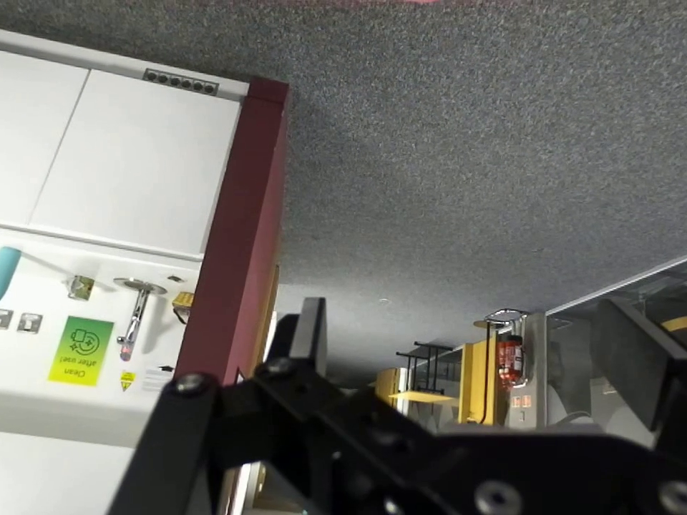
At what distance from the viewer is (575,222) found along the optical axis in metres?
2.959

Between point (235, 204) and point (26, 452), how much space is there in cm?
139.1

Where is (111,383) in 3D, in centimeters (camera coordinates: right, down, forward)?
(-109.2, 59.5, 250.9)

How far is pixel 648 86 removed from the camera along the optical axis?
1.884 meters

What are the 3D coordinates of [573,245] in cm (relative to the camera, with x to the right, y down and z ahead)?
(148.4, -7.7, 326.1)

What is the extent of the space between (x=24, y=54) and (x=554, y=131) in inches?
86.47

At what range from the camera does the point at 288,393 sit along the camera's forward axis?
10.7 centimetres

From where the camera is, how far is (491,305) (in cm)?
459.7

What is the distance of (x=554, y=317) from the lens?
4968 millimetres

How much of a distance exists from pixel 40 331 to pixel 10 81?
3.617ft

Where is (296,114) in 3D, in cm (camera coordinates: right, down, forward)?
(-21.5, -66.1, 240.9)

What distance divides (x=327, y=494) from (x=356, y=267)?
407.7 centimetres

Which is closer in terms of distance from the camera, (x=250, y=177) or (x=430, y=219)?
(x=250, y=177)

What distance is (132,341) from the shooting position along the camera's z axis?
2551 mm

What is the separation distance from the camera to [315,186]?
3.017 meters

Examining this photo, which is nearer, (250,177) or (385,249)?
(250,177)

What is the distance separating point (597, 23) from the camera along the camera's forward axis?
1.662 m

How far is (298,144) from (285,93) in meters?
0.432

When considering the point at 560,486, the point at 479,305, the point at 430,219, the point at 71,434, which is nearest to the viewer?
the point at 560,486

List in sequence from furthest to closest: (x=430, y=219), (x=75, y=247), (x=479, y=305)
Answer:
1. (x=479, y=305)
2. (x=430, y=219)
3. (x=75, y=247)

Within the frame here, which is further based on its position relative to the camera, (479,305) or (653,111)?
(479,305)

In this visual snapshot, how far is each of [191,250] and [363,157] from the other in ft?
3.572

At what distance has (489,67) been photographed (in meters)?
1.935
